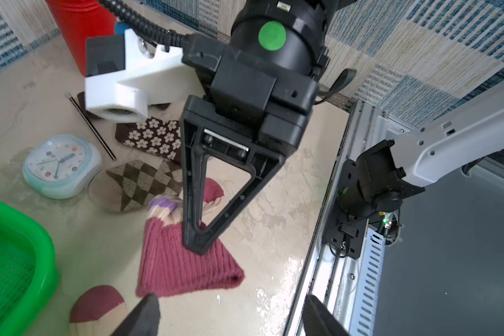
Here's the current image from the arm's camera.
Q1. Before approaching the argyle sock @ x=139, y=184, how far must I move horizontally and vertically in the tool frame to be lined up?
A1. Aligning the claw with the argyle sock @ x=139, y=184 in the tool frame takes 0.166 meters left and 0.077 meters down.

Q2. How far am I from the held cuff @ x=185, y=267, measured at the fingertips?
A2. The gap from the gripper tips to the held cuff @ x=185, y=267 is around 0.044 meters.

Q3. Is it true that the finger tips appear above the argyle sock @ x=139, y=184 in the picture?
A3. No.

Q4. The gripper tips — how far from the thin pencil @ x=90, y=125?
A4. The thin pencil @ x=90, y=125 is located 0.446 meters from the end effector's fingertips.

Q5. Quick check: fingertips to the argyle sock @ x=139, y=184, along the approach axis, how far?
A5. The forward distance from the fingertips along the tool axis to the argyle sock @ x=139, y=184 is 0.264 meters.

